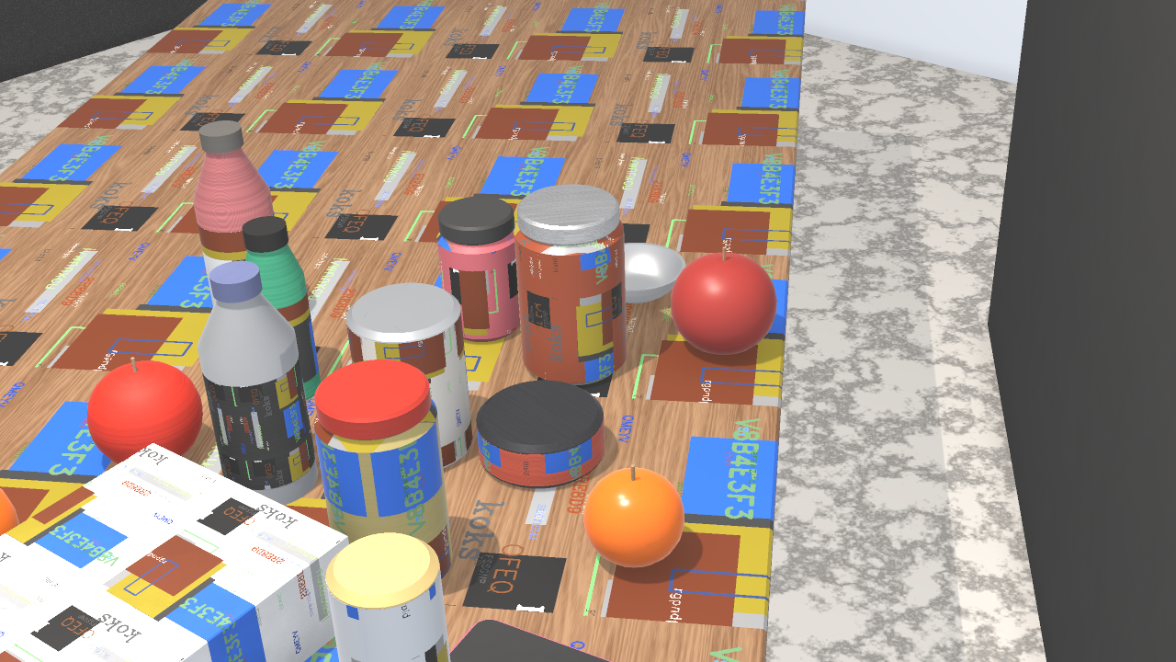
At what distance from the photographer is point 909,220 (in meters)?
2.599

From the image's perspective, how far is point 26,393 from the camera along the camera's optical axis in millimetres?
1061

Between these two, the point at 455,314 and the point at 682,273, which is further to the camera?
the point at 682,273

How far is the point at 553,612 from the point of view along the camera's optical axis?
834 mm

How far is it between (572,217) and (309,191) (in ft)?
1.457

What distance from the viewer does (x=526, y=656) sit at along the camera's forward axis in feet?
2.598

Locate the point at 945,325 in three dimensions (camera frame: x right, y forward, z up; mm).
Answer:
(568, 2277, 9)

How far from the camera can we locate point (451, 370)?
3.042ft

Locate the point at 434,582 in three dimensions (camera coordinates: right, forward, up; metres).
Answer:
(-0.071, 0.664, -0.116)

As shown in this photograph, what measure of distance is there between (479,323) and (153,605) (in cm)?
38.8

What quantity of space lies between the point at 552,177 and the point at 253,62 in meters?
0.496

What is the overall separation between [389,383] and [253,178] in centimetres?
30.7

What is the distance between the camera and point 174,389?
0.948 metres

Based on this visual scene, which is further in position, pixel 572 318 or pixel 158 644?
pixel 572 318

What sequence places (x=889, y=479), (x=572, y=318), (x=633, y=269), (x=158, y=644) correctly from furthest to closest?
(x=889, y=479) → (x=633, y=269) → (x=572, y=318) → (x=158, y=644)

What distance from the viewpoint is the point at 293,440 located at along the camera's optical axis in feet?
3.008

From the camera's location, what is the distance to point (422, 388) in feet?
2.638

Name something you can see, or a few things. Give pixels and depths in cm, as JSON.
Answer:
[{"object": "can", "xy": [540, 434], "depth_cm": 93.0}]
